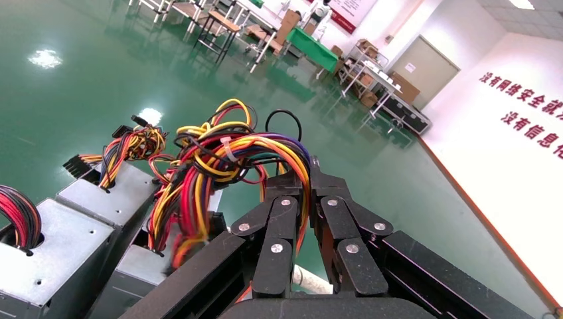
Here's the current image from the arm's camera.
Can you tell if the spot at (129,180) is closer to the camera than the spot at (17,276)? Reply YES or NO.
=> NO
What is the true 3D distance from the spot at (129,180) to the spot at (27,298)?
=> 0.138 metres
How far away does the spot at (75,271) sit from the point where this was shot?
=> 0.221 metres
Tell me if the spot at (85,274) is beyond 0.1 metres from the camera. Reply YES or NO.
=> YES
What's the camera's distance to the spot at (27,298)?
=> 0.195 metres
